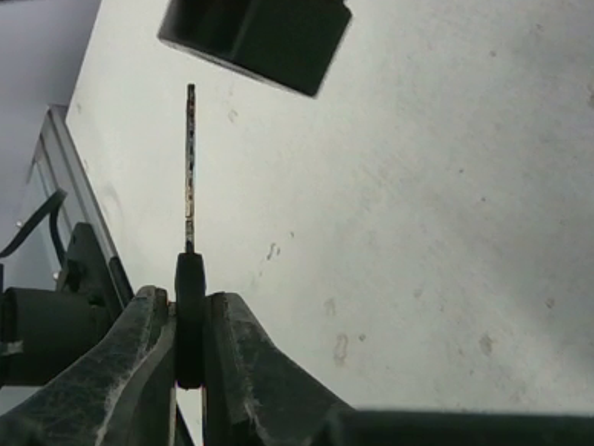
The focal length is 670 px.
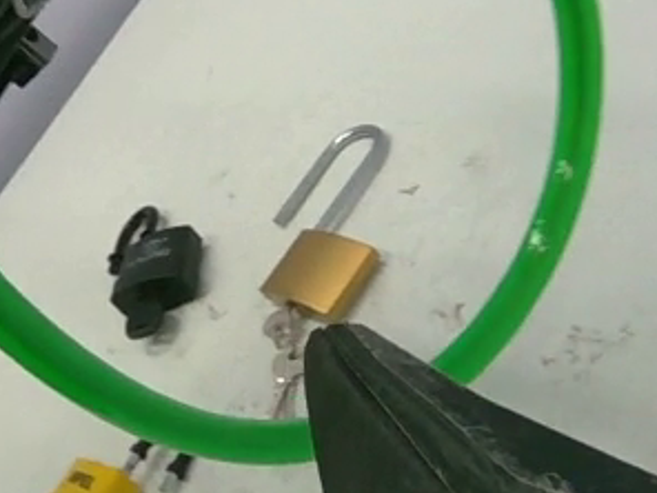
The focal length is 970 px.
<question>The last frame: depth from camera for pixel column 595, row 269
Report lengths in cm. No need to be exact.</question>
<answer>46</answer>
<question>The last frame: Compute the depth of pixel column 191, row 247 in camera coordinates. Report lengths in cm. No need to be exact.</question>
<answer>61</answer>
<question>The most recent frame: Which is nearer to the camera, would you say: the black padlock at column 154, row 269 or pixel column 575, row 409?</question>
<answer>pixel column 575, row 409</answer>
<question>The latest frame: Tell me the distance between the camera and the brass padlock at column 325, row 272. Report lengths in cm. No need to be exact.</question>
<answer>53</answer>
